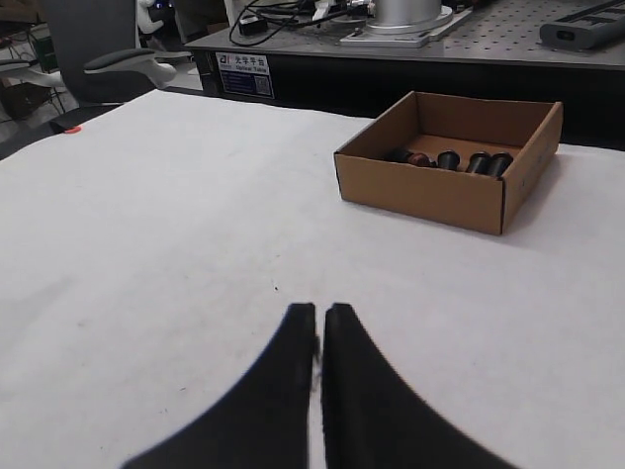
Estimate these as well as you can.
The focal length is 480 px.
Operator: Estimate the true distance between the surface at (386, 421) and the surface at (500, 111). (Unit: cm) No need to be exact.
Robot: 46
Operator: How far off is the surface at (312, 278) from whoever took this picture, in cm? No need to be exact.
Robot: 36
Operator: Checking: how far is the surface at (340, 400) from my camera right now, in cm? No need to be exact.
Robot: 9
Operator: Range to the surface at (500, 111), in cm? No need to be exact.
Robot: 48
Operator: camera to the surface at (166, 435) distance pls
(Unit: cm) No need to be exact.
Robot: 28
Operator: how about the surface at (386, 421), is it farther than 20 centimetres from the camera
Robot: No
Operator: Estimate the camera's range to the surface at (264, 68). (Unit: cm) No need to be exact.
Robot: 74
